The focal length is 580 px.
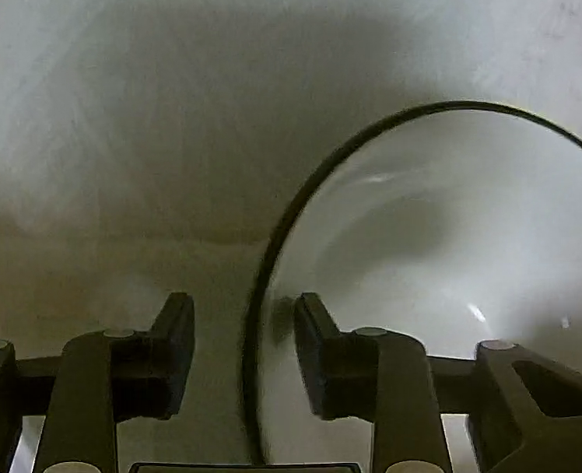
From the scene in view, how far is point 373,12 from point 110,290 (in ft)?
0.42

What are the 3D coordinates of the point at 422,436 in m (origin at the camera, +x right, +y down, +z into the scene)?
(0.018, 0.027, 0.074)

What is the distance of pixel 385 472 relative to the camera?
0.07m

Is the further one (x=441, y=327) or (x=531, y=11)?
(x=531, y=11)

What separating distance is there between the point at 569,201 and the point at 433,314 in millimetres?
64

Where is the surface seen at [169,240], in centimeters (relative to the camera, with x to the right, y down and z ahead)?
(-3.9, 0.2, 18.7)

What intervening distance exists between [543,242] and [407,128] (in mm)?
67

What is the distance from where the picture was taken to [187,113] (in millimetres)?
181

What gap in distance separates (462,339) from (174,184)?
0.11 metres

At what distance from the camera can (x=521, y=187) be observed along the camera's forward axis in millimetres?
169

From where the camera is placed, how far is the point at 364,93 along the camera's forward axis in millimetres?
203

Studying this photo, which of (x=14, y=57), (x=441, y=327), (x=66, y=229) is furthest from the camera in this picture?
(x=441, y=327)

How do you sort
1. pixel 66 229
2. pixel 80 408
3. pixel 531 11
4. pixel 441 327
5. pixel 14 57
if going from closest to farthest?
pixel 80 408, pixel 14 57, pixel 66 229, pixel 441 327, pixel 531 11

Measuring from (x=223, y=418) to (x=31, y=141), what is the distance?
0.347 ft

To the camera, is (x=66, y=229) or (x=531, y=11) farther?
(x=531, y=11)

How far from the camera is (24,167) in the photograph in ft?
0.55

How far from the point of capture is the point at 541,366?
0.09 metres

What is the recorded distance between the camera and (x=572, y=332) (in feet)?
0.58

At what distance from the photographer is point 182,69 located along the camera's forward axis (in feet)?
0.58

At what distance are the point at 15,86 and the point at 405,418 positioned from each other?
0.15 meters

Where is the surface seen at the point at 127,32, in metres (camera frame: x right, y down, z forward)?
(-0.049, -0.062, 0.165)

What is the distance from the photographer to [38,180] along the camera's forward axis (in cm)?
17.1

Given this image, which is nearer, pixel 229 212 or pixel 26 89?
pixel 26 89
